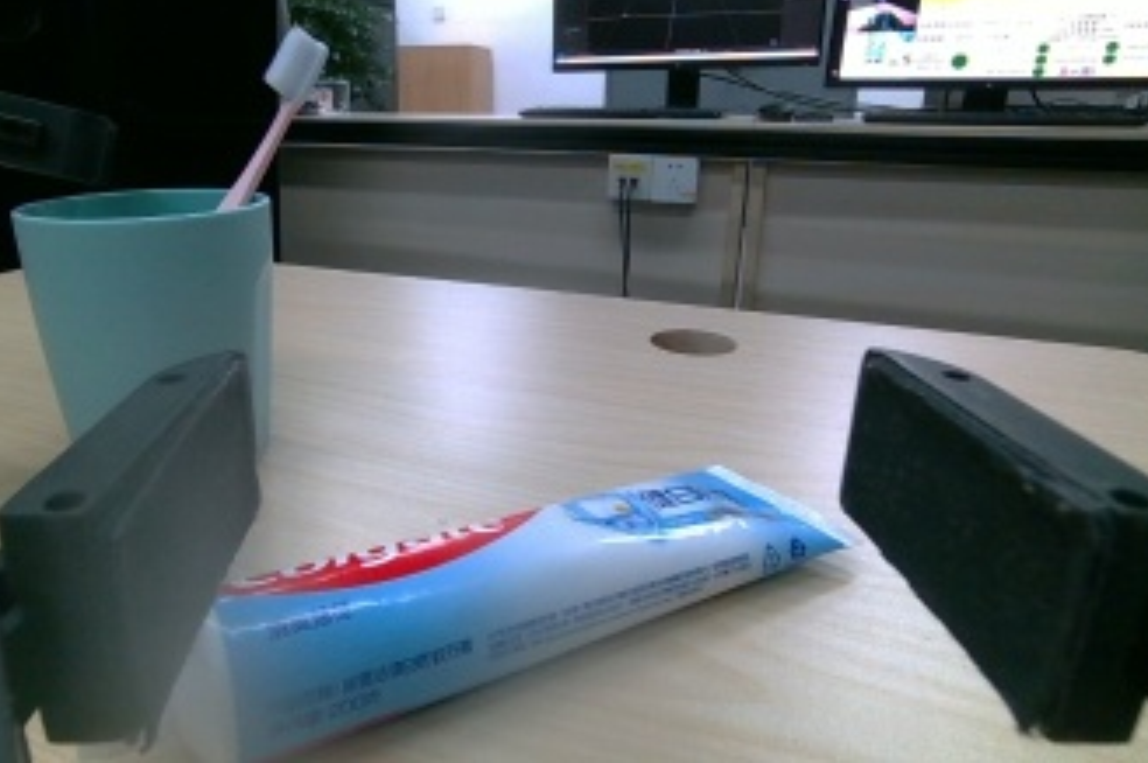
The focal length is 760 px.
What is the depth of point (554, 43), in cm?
178.7
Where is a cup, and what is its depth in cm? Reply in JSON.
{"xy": [148, 267], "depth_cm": 24.0}
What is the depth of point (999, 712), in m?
0.176
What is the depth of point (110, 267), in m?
0.237
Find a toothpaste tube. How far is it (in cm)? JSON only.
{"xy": [344, 638], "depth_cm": 15.8}
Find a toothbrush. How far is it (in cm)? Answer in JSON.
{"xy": [292, 71], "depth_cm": 29.4}
